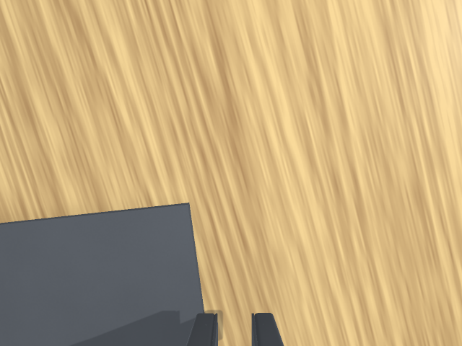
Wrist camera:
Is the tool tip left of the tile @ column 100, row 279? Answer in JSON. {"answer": false}
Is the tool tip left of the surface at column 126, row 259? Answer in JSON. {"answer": false}
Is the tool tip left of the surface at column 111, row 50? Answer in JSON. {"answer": false}
